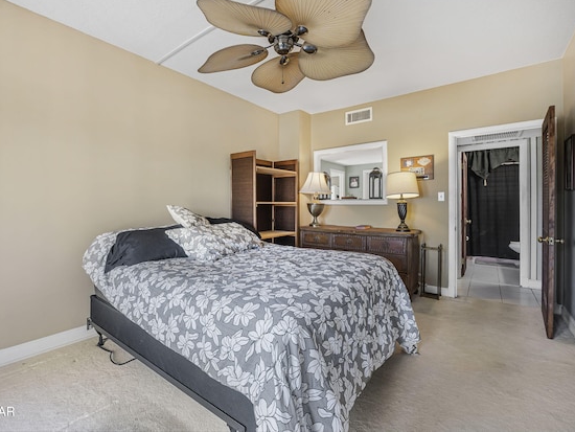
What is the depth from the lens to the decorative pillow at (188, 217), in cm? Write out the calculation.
Edges: (166, 205), (208, 225)
Actual size across the line of sight ≈ 43.2 cm
Size in pixels = √((208 − 166)² + (225 − 205)²) = 47 px
Focal length ≈ 300 px
Distance = focal length × actual size ÷ size in pixels = 300 × 43.2 ÷ 47 = 275.7 cm
